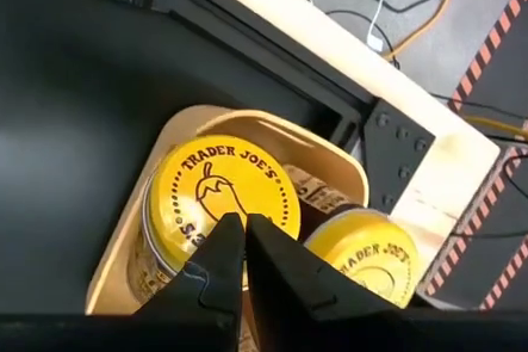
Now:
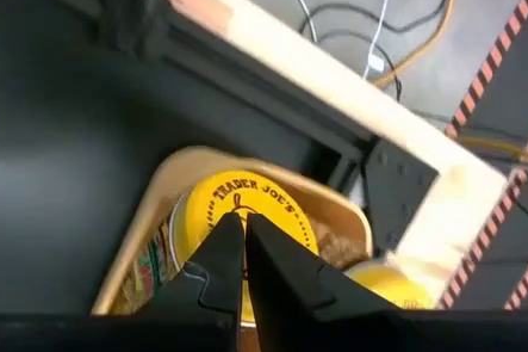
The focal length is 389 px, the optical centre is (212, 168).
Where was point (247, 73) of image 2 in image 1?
[252, 31]
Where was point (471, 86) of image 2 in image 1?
[469, 68]
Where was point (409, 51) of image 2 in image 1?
[408, 32]
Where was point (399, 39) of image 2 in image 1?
[399, 20]
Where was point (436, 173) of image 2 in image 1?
[434, 138]
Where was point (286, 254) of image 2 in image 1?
on the gripper
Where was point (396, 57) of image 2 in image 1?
[395, 38]
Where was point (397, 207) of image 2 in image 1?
[394, 169]
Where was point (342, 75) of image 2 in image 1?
[345, 39]
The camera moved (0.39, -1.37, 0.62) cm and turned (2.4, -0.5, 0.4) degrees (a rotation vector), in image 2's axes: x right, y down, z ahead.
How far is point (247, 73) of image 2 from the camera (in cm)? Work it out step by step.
Same point in image 1: (252, 31)
Lens distortion: small
Corrected for the turn = (252, 31) rotated by (-2.4, 0.5, -0.4) degrees = (254, 49)
Disparity in y = 49 - 73 = -24 px
Pixels from centre = 49 - 168 = -119 px
Depth = (focal length × move down - pixels from centre × move ahead) / disparity = (389 × (-1.37) - (-119) × 0.62) / (-24) = (-532.93 - (-73.78)) / (-24) = -459.15 / (-24) = 19.1 cm
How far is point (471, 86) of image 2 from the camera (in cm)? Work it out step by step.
Same point in image 1: (469, 68)
Lens distortion: small
Corrected for the turn = (469, 68) rotated by (-2.4, 0.5, -0.4) degrees = (471, 83)
Disparity in y = 83 - 86 = -3 px, too small to triangulate
Depth ≈ 142.2 cm
